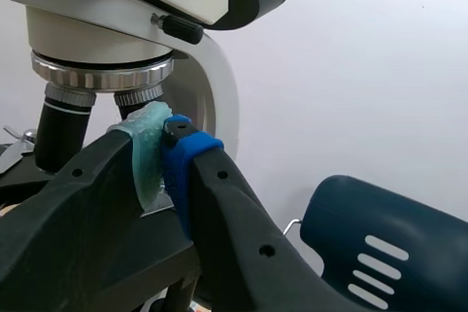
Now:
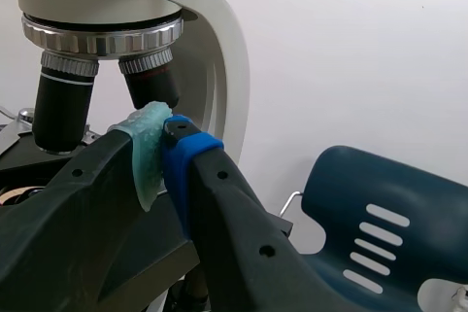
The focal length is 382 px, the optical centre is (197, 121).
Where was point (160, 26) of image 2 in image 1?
[151, 66]
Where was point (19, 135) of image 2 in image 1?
[22, 154]
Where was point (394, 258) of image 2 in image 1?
[392, 292]
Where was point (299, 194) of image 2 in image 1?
[298, 222]
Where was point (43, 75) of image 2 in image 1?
[46, 104]
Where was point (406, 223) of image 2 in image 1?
[405, 256]
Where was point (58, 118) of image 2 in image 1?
[57, 142]
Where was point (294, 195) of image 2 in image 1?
[293, 223]
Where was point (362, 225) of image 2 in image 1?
[361, 257]
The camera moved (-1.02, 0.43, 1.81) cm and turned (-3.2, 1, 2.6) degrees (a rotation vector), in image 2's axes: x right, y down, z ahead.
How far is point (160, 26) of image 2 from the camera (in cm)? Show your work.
Same point in image 1: (151, 66)
Lens distortion: small
With the camera's turn undone = (151, 66) rotated by (3.2, -1, -2.6) degrees = (141, 46)
Parallax in y = 46 - 26 = 20 px
Pixels from centre = 46 - 121 = -75 px
Depth = (focal length * move down - pixels from centre * move ahead) / parallax = (382 * 0.43 - (-75) * 1.81) / 20 = (164.26 - (-135.75)) / 20 = 300.01 / 20 = 15.0 cm
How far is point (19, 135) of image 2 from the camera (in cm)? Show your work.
Same point in image 1: (22, 154)
Lens distortion: small
With the camera's turn undone = (22, 154) rotated by (3.2, -1, -2.6) degrees = (16, 141)
Parallax in y = 141 - 135 = 6 px, too small to triangulate
Depth by eye ~ 20.5 cm
